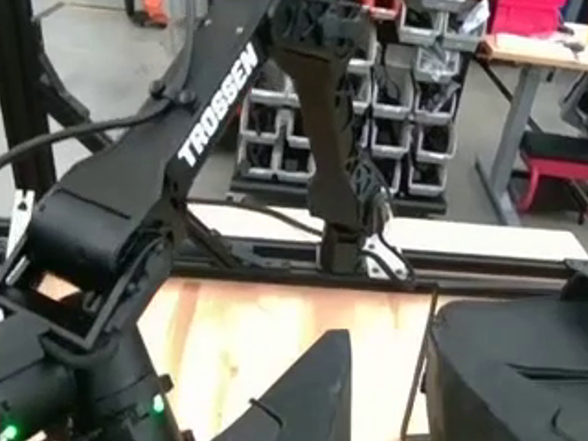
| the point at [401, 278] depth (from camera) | 0.76m |
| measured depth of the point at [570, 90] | 2.93m |
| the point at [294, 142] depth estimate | 2.40m |
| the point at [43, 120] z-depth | 0.64m |
